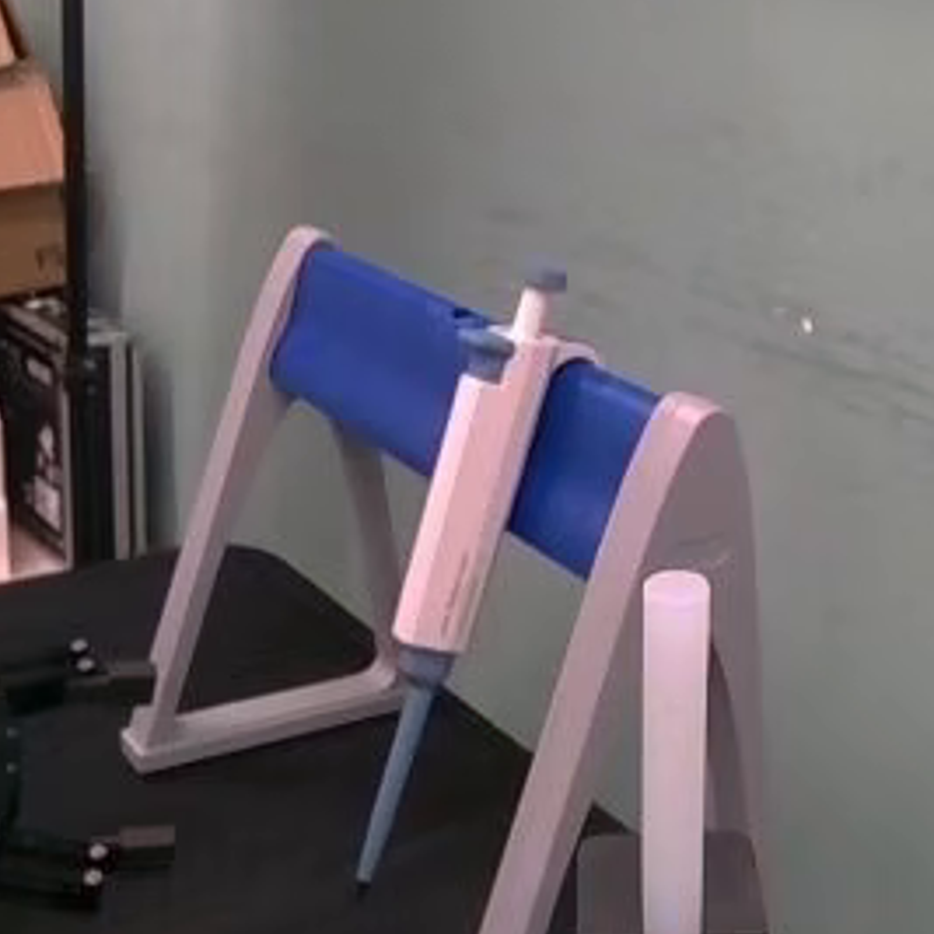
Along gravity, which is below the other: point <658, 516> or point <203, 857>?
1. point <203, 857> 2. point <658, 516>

1

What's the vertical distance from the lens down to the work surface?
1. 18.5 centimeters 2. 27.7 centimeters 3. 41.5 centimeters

3

